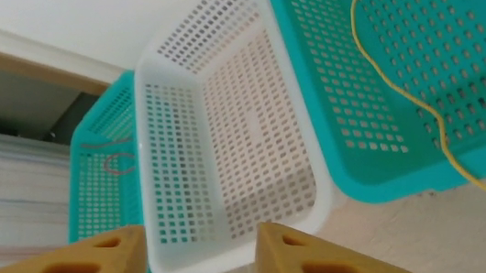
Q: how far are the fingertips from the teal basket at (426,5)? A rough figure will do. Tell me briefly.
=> About 36 cm from the teal basket at (426,5).
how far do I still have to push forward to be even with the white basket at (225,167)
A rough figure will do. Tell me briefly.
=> About 36 cm, forward only.
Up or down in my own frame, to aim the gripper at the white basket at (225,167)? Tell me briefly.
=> You'd move down.
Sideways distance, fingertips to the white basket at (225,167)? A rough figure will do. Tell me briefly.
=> It's 3 cm to the right.
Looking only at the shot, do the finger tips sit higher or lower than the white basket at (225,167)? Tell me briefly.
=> In the shot, the finger tips appear lower than the white basket at (225,167).
